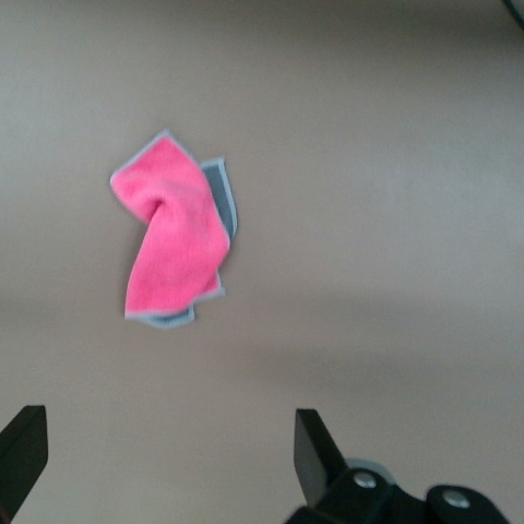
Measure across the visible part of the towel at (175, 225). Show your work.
True span ≈ 23.4 cm
Opposite edges: (166, 131), (186, 322)
Span in the image = √((186 - 166)² + (322 - 131)²) = 192 px
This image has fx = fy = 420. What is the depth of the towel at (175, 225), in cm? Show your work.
Distance from the camera = focal length · true span / span in the image = 420 · 23.4 / 192 = 51.2 cm
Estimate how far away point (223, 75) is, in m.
0.49
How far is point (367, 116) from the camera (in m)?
0.49
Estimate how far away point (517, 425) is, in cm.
55.5
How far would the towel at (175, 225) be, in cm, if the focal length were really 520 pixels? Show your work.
Distance from the camera = focal length · true span / span in the image = 520 · 23.4 / 192 = 63.4 cm
